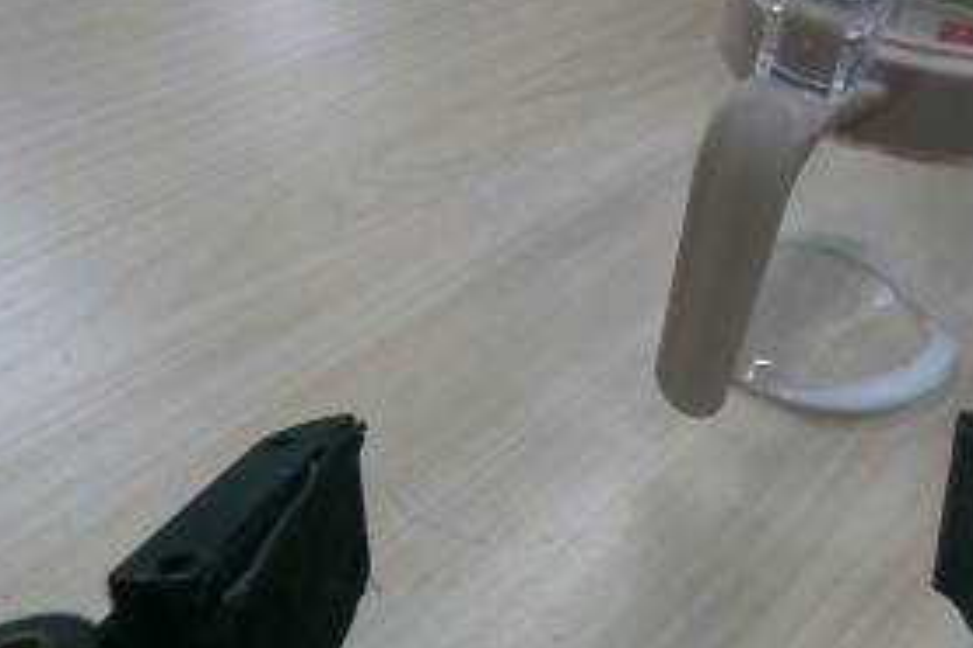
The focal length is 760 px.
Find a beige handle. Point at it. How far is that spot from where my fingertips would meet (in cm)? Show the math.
Where the fingertips would meet: pixel (660, 449), depth ≈ 11.4 cm
Beige handle: pixel (771, 120), depth ≈ 12.3 cm
Ahead = object depth - fingertip depth = 12.3 - 11.4 = 0.9 cm
Right of the fingertips ≈ 1.9 cm
Down from the fingertips ≈ -5.3 cm
Straight-line distance = √(ahead² + right² + down²) = √(0.9² + 1.9² + (-5.3)²) = 5.7 cm
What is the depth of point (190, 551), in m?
0.065
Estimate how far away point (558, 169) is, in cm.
26.7
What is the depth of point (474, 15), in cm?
34.7
